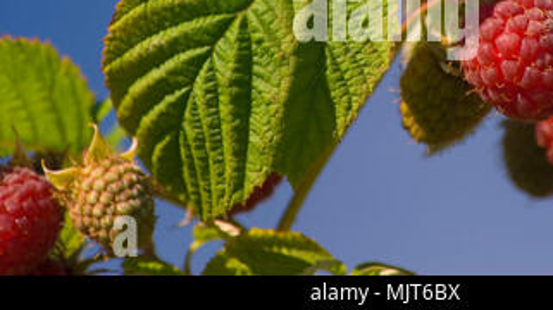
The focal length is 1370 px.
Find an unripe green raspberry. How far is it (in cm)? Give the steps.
Location: (107, 195)
Edge pixels: (83, 157), (149, 247)
Size in pixels = sqrt((149 - 83)^2 + (247 - 157)^2) = 112 px
Physical size ≈ 1.7 cm
Depth = focal length * physical size / size in pixels = 1370 * 1.7 / 112 = 20.8 cm
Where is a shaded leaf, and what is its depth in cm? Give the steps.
Location: (273, 255)
Edge pixels: (207, 264), (336, 259)
Size in pixels = sqrt((336 - 207)^2 + (264 - 259)^2) = 129 px
Physical size ≈ 2.2 cm
Depth = focal length * physical size / size in pixels = 1370 * 2.2 / 129 = 23.4 cm
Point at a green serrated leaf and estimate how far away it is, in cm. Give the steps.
Location: (235, 71)
Edge pixels: (118, 105), (383, 23)
Size in pixels = sqrt((383 - 118)^2 + (105 - 23)^2) = 277 px
Physical size ≈ 4.4 cm
Depth = focal length * physical size / size in pixels = 1370 * 4.4 / 277 = 21.8 cm
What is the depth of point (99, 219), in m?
0.211
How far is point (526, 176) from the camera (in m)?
0.283
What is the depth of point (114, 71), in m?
0.215
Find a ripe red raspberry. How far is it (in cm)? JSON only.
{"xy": [528, 55], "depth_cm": 21.2}
